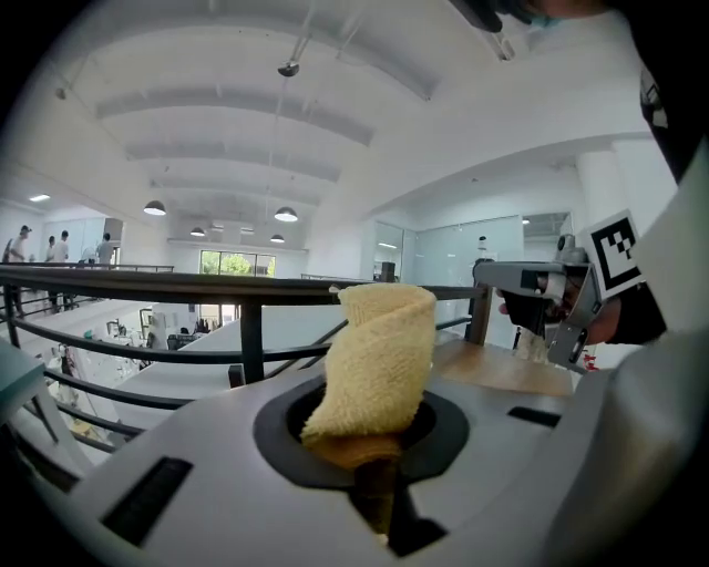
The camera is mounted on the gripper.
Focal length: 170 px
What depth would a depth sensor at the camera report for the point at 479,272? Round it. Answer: 18 centimeters.
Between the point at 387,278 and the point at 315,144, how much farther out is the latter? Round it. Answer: 39 centimeters.
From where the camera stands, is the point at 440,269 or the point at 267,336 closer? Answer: The point at 267,336.
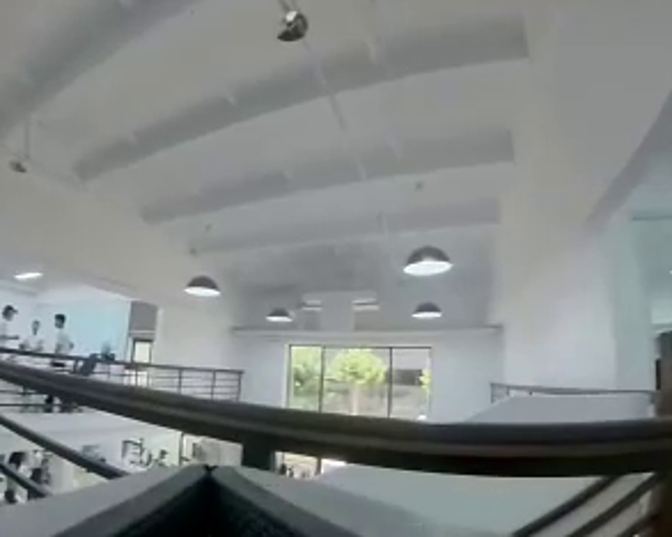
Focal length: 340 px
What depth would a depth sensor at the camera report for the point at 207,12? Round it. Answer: 232 centimeters.
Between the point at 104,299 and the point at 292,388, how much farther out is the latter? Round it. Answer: 119 centimeters.
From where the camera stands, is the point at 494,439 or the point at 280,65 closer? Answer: The point at 494,439.
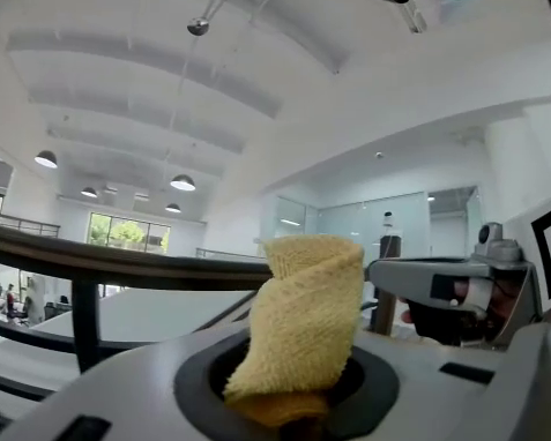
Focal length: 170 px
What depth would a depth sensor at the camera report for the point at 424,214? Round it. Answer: 247 centimeters.
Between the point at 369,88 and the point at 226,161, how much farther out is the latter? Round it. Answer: 324 centimeters.
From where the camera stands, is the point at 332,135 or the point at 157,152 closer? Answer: The point at 332,135.
